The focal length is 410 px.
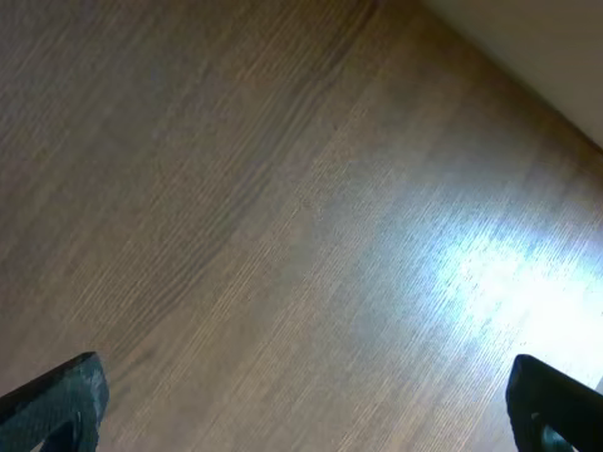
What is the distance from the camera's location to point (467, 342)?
1.224 feet

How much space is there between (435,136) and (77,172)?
0.299 m

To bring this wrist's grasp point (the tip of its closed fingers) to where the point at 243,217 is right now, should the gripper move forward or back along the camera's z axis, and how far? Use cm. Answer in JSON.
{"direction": "forward", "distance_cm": 24.4}

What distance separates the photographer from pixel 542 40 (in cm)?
32.1

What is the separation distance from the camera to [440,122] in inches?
14.17

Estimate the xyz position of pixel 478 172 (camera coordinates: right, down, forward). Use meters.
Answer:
(0.161, -0.049, 0.367)

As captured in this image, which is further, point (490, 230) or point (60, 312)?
point (490, 230)

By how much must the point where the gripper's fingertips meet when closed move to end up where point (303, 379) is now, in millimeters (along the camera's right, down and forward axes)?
(0, 98, 257)

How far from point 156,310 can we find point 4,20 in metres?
0.248

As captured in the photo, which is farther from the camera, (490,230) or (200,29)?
(490,230)

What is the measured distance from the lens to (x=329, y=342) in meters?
0.354

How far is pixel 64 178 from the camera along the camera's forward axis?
31.8 centimetres

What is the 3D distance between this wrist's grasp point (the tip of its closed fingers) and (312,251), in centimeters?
25.4

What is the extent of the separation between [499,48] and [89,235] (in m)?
0.379

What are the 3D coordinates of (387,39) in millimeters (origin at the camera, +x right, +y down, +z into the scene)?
(75, -162, 350)

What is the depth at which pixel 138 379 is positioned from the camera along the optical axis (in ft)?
1.089

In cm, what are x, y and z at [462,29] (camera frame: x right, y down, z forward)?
(14.3, -17.4, 35.5)

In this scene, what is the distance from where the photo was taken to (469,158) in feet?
1.199

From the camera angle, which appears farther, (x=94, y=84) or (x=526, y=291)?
(x=526, y=291)

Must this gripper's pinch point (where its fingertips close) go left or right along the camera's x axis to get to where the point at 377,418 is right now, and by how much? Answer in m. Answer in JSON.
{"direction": "right", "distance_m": 0.067}

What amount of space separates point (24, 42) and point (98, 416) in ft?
1.073

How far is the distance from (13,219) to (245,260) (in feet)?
0.591

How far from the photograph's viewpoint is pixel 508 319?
0.378 metres

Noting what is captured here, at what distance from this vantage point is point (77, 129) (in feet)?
1.041
